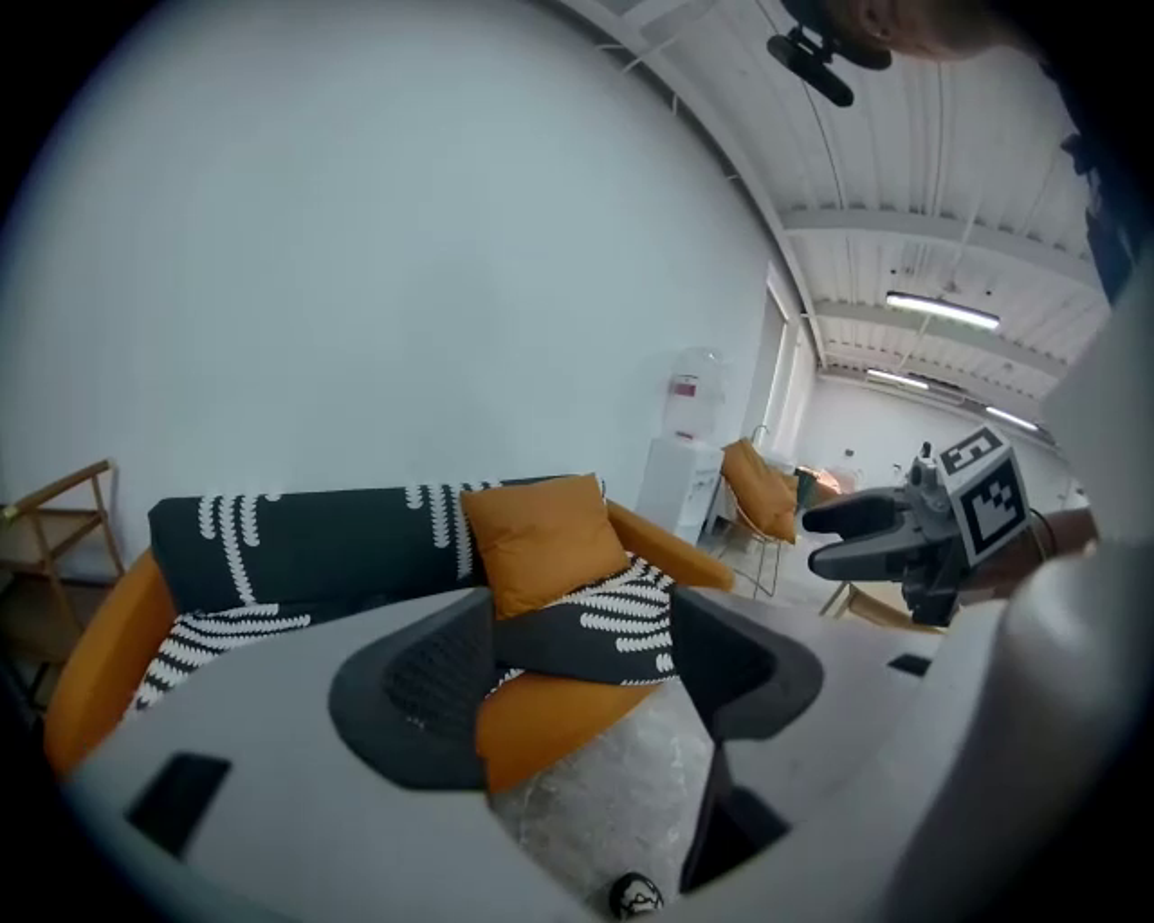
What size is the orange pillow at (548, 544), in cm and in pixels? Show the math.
True size ≈ 34.1 cm
Opposite edges: (530, 486), (564, 594)
Size in pixels = √((564 − 530)² + (594 − 486)²) = 113 px
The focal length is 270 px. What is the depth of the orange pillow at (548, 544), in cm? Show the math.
Depth = focal length × true size / size in pixels = 270 × 34.1 / 113 = 81.5 cm
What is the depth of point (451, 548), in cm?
74.9
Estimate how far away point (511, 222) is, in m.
0.66
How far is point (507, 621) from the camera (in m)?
0.62
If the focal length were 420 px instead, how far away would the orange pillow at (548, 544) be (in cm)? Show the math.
Depth = focal length × true size / size in pixels = 420 × 34.1 / 113 = 126.7 cm
